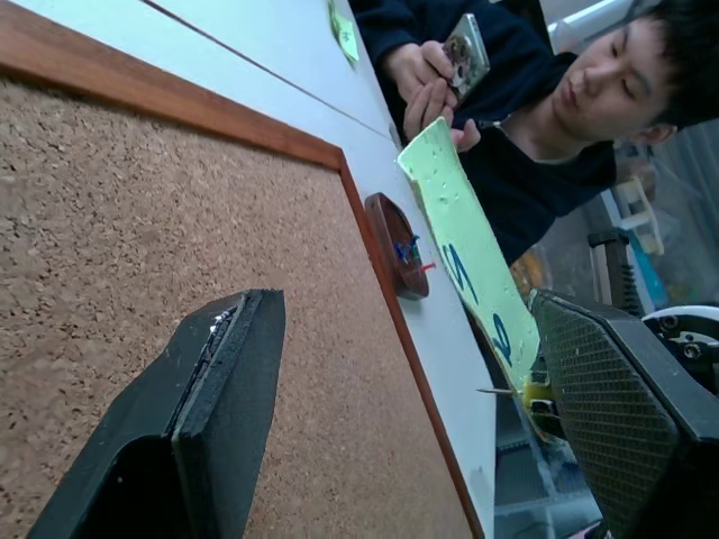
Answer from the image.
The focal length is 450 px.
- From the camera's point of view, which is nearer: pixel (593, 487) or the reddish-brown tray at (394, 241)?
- pixel (593, 487)
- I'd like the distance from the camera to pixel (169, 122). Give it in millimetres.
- roughly 145 millimetres
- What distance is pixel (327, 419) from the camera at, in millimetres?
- roughly 173 millimetres
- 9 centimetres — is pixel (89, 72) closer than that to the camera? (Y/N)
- N
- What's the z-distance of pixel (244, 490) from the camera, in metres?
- roughly 0.072 metres
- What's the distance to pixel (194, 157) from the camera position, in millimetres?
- roughly 152 millimetres
